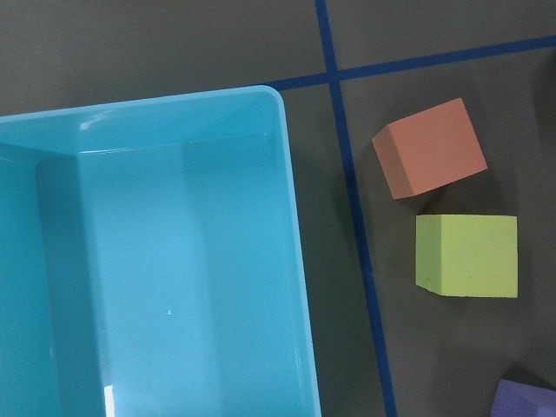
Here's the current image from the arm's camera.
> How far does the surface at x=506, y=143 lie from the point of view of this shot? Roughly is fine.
approximately 38 centimetres
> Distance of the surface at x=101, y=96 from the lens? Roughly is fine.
approximately 38 centimetres
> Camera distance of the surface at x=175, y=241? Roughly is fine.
approximately 37 centimetres
